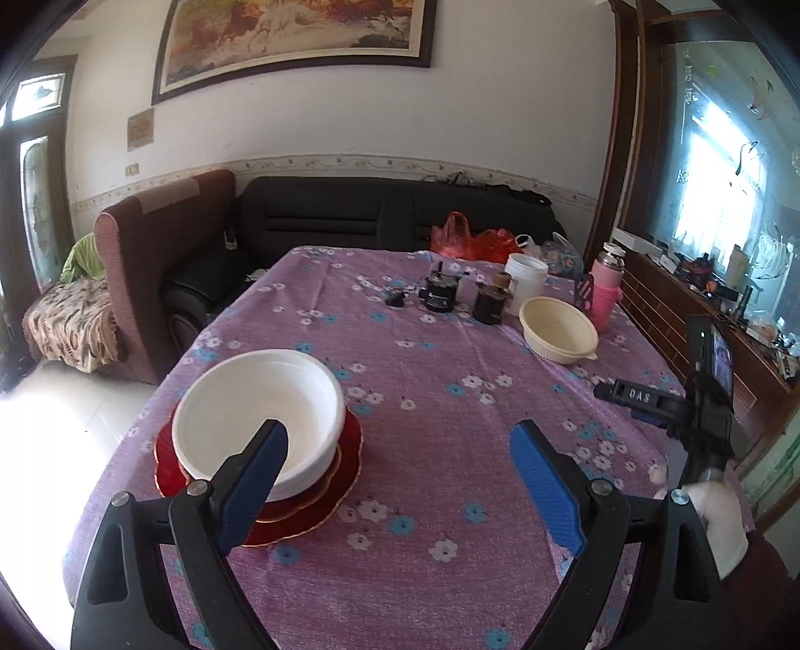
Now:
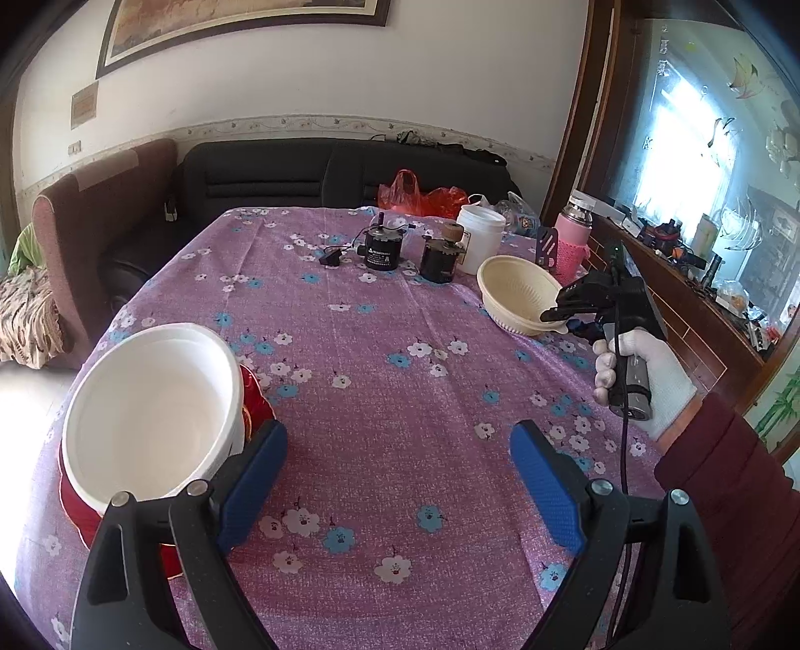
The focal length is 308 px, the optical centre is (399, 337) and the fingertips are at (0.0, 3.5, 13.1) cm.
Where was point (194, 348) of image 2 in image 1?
[296, 370]
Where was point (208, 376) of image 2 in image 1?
[307, 394]
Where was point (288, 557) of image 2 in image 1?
[360, 537]
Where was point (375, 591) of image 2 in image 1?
[427, 567]
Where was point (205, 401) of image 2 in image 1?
[302, 414]
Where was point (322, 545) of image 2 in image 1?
[388, 529]
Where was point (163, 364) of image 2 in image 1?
[265, 381]
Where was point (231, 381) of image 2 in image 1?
[335, 400]
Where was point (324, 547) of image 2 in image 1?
[389, 531]
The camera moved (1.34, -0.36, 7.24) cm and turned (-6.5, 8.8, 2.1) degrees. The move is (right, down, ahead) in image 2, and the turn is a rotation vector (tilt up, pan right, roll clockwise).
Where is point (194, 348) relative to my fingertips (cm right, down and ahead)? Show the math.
In image 1: (296, 370)
Lens distortion: too large to triangulate
Depth: about 18.8 cm
Right of the camera: about -14.9 cm
Down from the camera: about 0.8 cm
From the fingertips = (right, down, depth) - fingertips = (-14.9, 0.8, 18.8) - (0.0, 3.5, 13.1) = (-14.9, -2.7, 5.7) cm
If I closed now, would that point be between the fingertips? no
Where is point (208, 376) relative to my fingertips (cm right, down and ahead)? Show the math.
In image 1: (307, 394)
Lens distortion: too large to triangulate
Depth: about 18.9 cm
Right of the camera: about -13.7 cm
Down from the camera: about 2.8 cm
From the fingertips = (right, down, depth) - fingertips = (-13.7, 2.8, 18.9) - (0.0, 3.5, 13.1) = (-13.7, -0.7, 5.8) cm
If I closed now, would that point be between the fingertips? no
